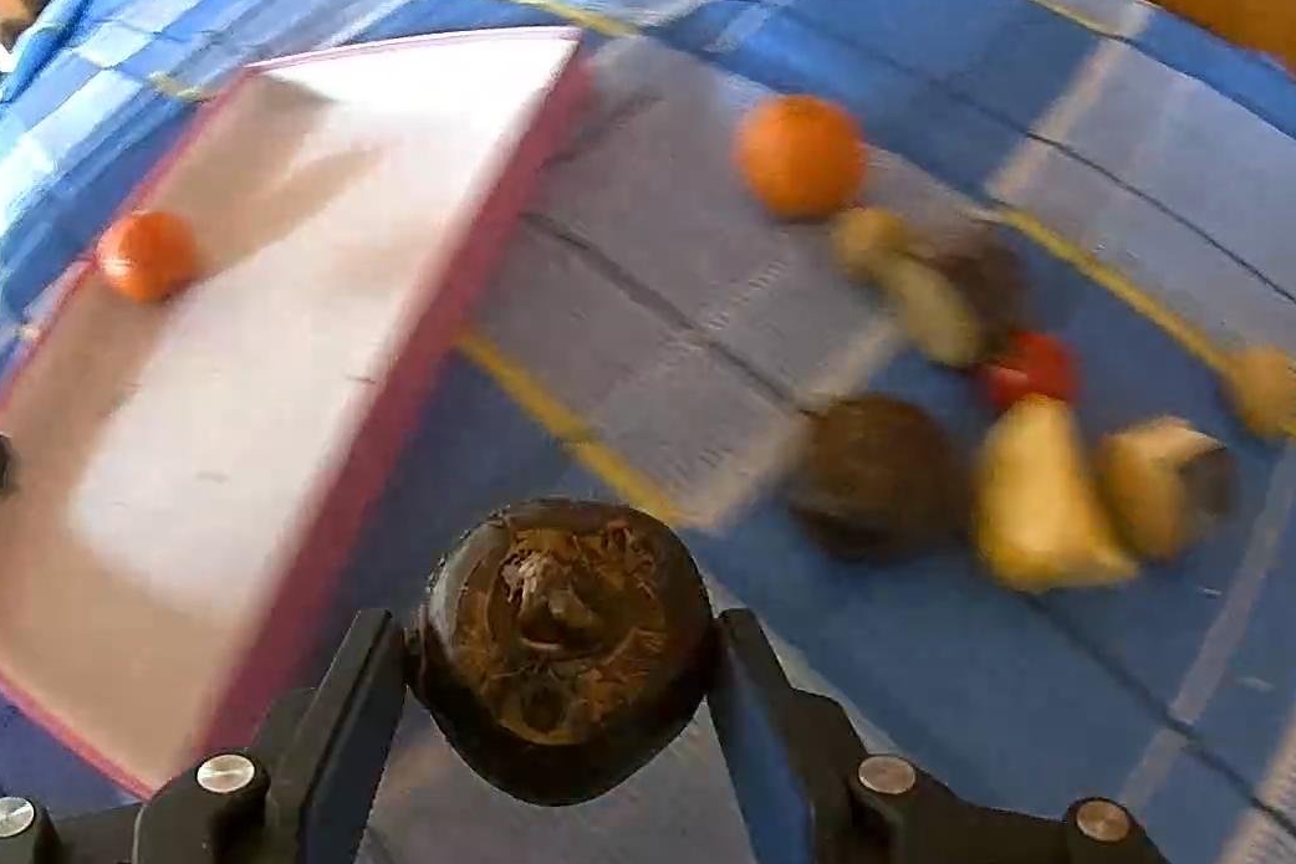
The real-world width of the dark brown fruit is close to 4.7cm.
Between the blue checked cloth and the dark brown fruit, the nearer to the camera turns out to be the dark brown fruit.
As the crow flies, the blue checked cloth @ x=1051, y=706 to the dark brown fruit @ x=562, y=660 is 12.7cm.
